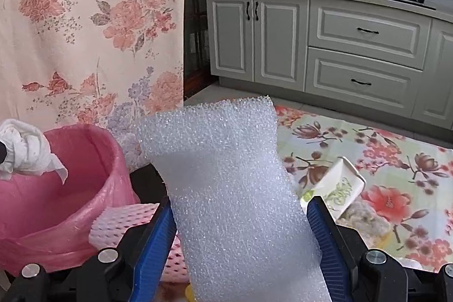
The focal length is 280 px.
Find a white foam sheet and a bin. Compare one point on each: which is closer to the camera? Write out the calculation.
White foam sheet: pixel (235, 220), depth ≈ 10.3 cm
Bin: pixel (61, 197), depth ≈ 41.1 cm
Depths: 10.3 < 41.1
Answer: white foam sheet
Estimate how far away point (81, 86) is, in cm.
45.7
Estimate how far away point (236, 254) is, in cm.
9.6
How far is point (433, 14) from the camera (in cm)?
112.8
